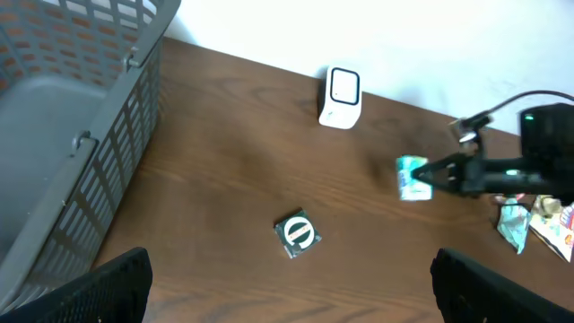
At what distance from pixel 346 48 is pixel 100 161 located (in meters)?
0.571

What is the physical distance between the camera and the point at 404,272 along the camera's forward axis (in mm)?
569

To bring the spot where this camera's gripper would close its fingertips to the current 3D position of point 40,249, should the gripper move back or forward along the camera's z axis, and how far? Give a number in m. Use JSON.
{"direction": "forward", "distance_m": 0.124}

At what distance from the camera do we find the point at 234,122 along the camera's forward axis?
622 millimetres

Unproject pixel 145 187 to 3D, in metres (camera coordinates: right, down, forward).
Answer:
(-0.249, 0.045, 0.505)

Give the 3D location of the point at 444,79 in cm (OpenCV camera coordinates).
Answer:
(39.5, -21.0, 73.5)

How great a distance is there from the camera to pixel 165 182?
519 mm

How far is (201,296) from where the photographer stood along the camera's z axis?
0.451 m

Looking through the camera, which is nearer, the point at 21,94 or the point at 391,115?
the point at 21,94

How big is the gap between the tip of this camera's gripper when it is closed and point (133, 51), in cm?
29.0

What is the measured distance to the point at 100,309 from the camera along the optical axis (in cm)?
7.7

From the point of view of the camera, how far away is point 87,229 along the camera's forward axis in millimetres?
339

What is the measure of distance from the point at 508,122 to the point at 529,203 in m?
0.245

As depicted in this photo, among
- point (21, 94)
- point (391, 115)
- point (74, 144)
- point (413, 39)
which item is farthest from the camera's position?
point (391, 115)

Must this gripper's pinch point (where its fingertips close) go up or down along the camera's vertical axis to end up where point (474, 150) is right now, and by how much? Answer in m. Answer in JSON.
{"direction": "up", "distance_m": 0.052}

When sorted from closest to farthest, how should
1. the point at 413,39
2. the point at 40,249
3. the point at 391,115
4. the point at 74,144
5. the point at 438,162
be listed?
the point at 40,249, the point at 74,144, the point at 438,162, the point at 413,39, the point at 391,115

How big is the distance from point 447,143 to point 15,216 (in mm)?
917

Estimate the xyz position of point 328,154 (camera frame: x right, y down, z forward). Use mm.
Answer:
(89, -16, 653)

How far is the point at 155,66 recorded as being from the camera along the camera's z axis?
401 millimetres

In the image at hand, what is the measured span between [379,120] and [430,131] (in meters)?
0.158

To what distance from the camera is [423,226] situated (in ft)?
2.078

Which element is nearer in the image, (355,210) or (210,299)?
(210,299)

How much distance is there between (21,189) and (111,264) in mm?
513

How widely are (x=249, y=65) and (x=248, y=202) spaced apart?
0.356 meters

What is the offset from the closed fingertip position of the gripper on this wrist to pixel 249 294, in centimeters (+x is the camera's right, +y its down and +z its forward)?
(-6.3, 18.2, 37.6)

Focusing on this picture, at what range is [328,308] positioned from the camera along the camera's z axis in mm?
497

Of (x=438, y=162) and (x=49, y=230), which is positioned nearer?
(x=49, y=230)
